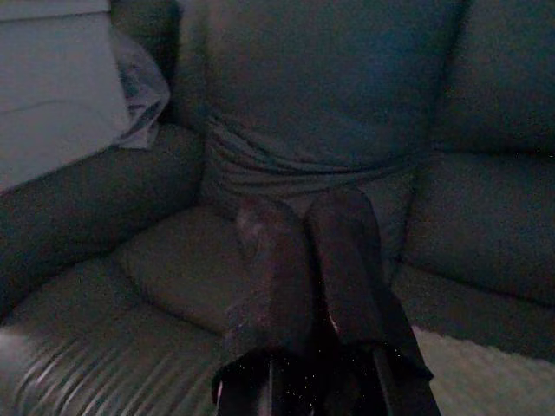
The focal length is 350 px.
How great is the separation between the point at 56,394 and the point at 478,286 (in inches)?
23.73

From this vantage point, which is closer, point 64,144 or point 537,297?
point 537,297

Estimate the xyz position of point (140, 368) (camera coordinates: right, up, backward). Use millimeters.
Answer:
(-169, -194, -421)

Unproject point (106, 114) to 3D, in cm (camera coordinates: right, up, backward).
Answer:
(-34.4, 18.0, -69.4)

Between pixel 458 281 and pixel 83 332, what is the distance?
56.7 cm

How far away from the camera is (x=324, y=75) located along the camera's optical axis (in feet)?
1.91

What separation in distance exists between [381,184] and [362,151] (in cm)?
6.7

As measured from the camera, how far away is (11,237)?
516 mm

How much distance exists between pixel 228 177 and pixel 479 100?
0.45 m

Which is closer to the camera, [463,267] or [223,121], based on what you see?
[463,267]

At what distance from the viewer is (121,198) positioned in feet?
2.15

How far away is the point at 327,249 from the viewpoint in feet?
0.24

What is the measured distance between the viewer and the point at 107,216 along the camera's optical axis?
0.63m

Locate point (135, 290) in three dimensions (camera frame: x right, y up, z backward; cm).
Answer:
(-22.9, -13.3, -55.6)

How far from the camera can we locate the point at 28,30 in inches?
21.45

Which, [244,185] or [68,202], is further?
[244,185]

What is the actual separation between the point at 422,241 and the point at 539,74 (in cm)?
29.5

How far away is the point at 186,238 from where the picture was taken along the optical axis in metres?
0.66

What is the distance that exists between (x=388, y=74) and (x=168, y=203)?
48.8 centimetres

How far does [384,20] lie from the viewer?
0.54 metres

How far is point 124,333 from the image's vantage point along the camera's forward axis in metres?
0.47
